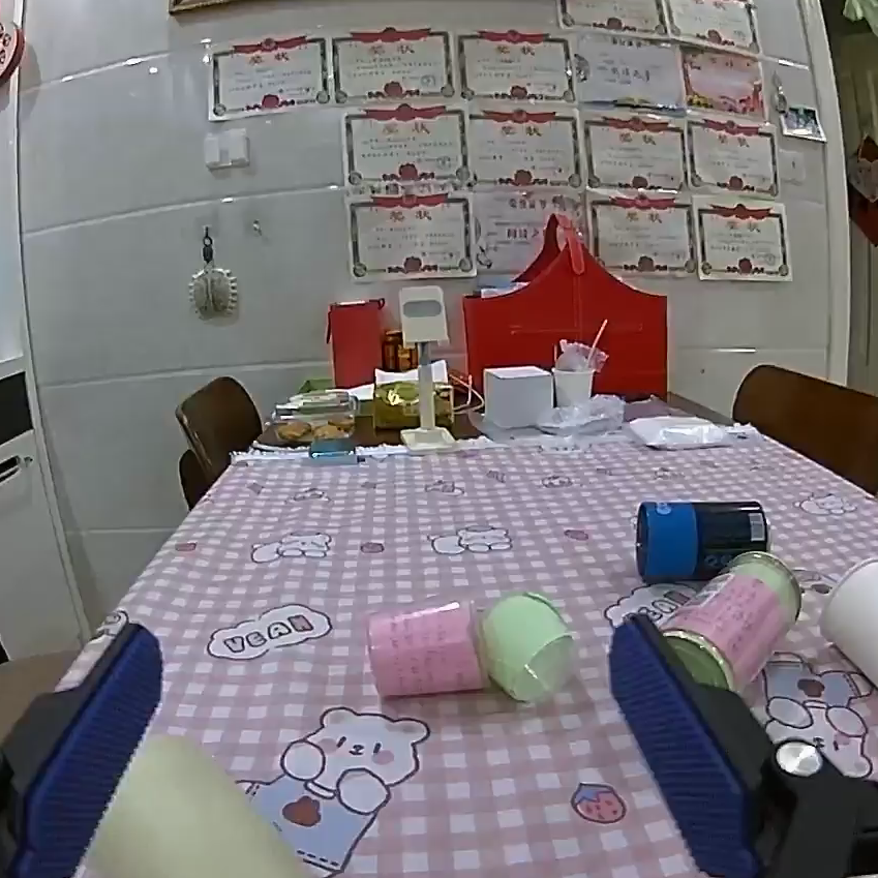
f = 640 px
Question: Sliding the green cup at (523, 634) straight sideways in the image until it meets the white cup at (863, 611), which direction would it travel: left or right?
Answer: Right

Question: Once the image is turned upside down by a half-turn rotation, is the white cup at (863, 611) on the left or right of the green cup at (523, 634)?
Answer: Left

